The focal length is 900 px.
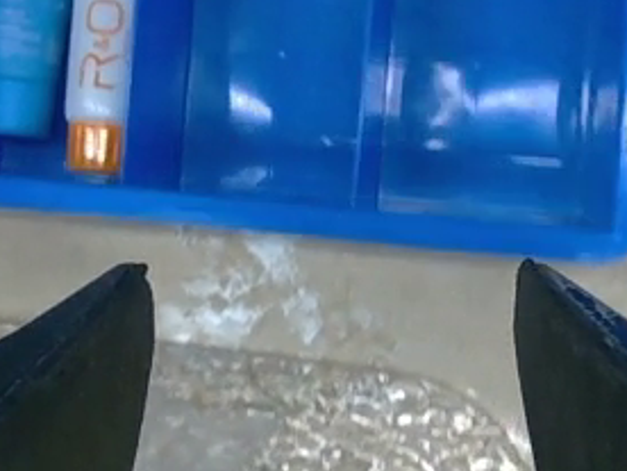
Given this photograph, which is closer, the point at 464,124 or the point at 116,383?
the point at 116,383

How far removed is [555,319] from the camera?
121 millimetres

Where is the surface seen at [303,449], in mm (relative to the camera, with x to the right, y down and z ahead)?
(-4, 87, 373)

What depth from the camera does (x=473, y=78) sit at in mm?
348

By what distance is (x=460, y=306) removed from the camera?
14.09 inches

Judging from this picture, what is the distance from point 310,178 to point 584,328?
25.7 centimetres

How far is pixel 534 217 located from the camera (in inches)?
13.62

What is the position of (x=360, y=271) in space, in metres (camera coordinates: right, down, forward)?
(0.019, 0.014, 0.365)

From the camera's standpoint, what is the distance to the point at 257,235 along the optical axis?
1.219 ft

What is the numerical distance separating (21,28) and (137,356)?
9.91 inches

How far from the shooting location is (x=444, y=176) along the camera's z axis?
35.3cm

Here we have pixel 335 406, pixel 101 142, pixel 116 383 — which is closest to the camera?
pixel 116 383

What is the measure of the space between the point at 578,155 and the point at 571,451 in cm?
24.3

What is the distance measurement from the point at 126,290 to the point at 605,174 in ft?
0.632

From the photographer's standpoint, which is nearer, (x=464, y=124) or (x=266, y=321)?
(x=464, y=124)

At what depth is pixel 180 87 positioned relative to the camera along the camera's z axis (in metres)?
0.363

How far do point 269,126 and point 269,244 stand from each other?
0.159 feet

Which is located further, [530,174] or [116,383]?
[530,174]

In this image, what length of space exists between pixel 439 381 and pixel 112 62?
179mm

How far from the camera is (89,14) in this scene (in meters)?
0.343

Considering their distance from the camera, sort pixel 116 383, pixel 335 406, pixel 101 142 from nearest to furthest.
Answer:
pixel 116 383 < pixel 101 142 < pixel 335 406

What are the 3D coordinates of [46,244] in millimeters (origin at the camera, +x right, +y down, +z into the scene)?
(-115, 3, 390)

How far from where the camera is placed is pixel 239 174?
0.368 m
